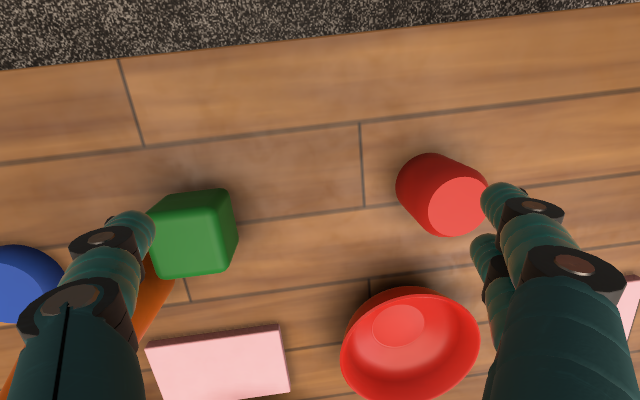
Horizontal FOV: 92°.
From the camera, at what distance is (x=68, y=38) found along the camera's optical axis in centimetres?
89.5

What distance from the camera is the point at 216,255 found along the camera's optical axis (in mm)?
236

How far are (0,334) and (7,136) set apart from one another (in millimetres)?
209

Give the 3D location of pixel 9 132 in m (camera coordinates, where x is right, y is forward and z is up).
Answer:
(-0.252, 0.250, 0.055)

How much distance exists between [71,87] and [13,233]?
0.486ft

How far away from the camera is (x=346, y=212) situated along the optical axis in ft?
0.967

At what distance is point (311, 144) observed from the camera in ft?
0.888

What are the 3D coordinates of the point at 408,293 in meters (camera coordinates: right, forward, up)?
(0.081, 0.281, -0.085)

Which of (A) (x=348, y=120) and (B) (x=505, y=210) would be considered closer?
(B) (x=505, y=210)

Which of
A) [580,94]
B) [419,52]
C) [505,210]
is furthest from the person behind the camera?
[580,94]

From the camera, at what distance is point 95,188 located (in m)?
0.270

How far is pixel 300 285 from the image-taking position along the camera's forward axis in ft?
1.044

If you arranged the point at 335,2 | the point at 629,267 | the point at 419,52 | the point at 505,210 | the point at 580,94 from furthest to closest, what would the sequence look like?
1. the point at 335,2
2. the point at 629,267
3. the point at 580,94
4. the point at 419,52
5. the point at 505,210

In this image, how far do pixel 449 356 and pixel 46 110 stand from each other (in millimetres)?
440

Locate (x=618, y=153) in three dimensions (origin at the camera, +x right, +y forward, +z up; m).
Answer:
(0.286, 0.295, 0.045)

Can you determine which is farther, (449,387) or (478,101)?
(449,387)

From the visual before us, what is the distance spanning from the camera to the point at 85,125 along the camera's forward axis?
25.2 centimetres

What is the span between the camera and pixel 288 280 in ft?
1.034

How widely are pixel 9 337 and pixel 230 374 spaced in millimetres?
226

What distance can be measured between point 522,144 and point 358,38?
0.179 m

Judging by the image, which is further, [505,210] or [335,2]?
[335,2]

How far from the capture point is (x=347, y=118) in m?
0.265

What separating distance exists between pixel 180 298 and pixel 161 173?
0.429 ft
